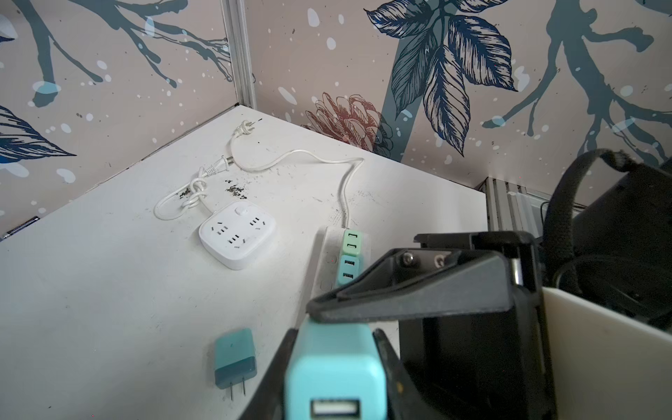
> What's the grasp width for the dark teal plug near (235,358)?
Approximately 4.5 cm
> What's the grasp width for the rounded square socket?
Approximately 10.3 cm
> What distance separates the pale teal plug near (333,375) from the dark teal plug near (235,358)?
Approximately 26.0 cm
> Find the distance between the scuffed white table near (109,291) and the camera.
Approximately 31.9 cm
> Tell me how far it is between the white power strip near (327,254) and the rounded square socket near (238,240).
Approximately 13.8 cm
> From where the camera stands, is the pale teal plug near (333,375) or the rounded square socket closer?
The pale teal plug
